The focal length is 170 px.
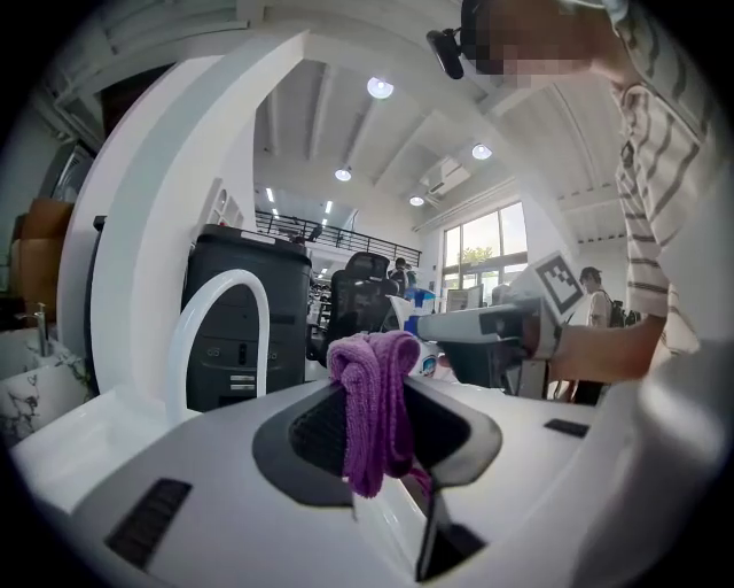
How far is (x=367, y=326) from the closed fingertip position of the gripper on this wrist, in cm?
103.5

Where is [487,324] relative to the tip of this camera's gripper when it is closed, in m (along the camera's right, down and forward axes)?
(0.099, -0.025, 0.028)

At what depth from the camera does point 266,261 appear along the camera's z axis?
63.6cm

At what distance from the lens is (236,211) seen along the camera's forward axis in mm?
1846

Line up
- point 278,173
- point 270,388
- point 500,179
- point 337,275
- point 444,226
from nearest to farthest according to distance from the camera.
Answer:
1. point 270,388
2. point 337,275
3. point 500,179
4. point 278,173
5. point 444,226

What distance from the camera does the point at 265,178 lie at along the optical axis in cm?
458.0

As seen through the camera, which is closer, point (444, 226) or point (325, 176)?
point (325, 176)

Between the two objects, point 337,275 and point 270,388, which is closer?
point 270,388

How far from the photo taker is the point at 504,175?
3.464 metres

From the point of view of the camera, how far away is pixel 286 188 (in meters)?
4.912

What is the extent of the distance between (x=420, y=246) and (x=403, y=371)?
7594 mm

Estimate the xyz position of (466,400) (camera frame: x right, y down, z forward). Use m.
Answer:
(0.044, 0.049, 0.066)

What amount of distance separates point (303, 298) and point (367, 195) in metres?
6.246

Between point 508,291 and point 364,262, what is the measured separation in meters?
0.955

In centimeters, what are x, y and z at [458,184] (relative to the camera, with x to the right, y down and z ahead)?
(295.6, -363.5, 489.4)

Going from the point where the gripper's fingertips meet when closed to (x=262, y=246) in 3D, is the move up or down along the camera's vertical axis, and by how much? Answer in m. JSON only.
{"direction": "up", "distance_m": 0.232}

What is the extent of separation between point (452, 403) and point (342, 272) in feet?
3.271

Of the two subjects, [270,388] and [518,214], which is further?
[518,214]

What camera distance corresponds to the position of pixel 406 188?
5912mm

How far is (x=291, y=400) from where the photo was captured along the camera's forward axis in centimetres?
6.9

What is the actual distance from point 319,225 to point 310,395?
6349 mm

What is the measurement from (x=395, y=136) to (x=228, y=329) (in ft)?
19.797

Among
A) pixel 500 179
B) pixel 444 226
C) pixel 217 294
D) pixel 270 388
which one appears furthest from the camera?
pixel 444 226

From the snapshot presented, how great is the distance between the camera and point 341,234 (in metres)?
6.038

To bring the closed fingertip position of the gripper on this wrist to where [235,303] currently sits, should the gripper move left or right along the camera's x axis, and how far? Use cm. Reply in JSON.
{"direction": "left", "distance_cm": 52.0}

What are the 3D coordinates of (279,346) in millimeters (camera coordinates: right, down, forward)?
(-382, 226, 668)

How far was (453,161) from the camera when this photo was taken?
407.6cm
